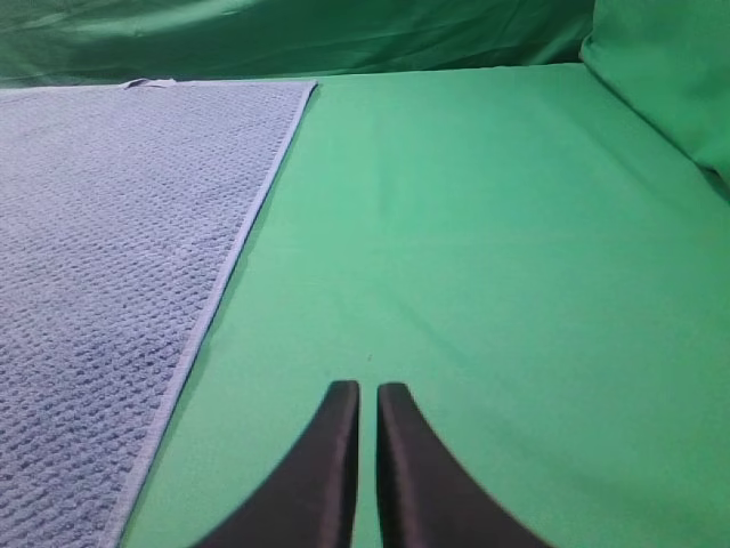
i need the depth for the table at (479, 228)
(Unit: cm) About 39.8 cm.
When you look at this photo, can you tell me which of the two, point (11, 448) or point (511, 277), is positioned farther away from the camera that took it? Point (511, 277).
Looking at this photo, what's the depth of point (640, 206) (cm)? About 40.7 cm.
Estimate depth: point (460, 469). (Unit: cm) About 8.4 cm.
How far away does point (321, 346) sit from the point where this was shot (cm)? About 31.7 cm.
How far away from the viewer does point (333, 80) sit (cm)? About 65.9 cm.
